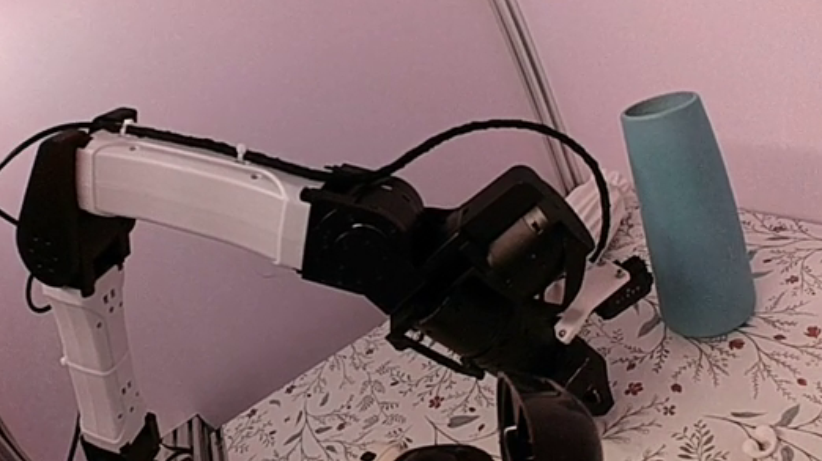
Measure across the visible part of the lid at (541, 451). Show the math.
True size ≈ 1.6 cm
Edge pixels: (503, 456), (600, 444)
Apparent size = √((600 − 503)² + (456 − 444)²) = 98 px
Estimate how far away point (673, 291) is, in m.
0.452
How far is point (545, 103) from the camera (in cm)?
85.6
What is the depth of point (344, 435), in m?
0.569
